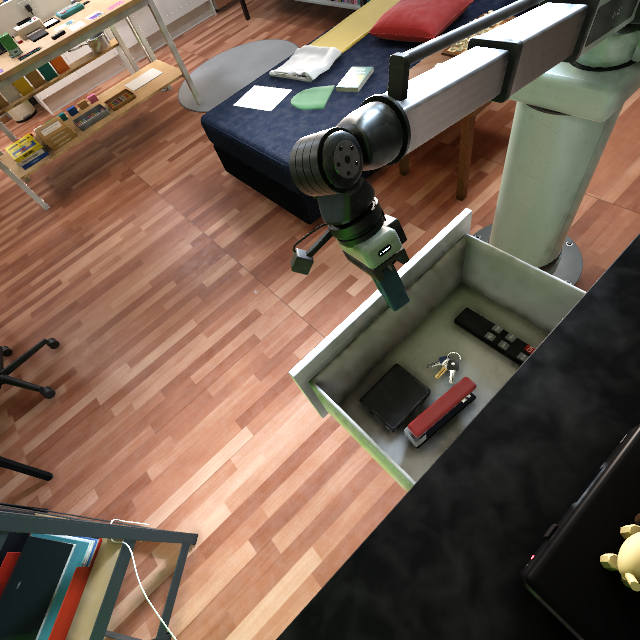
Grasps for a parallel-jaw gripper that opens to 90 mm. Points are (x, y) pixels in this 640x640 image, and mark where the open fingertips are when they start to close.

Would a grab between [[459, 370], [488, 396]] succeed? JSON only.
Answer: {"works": false, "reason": "off_balance"}

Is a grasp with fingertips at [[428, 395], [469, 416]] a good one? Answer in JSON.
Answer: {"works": true}

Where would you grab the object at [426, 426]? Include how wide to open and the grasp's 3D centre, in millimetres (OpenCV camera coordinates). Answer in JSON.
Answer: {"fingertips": [[423, 401], [451, 429]], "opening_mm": 67, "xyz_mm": [213, 173, 684]}

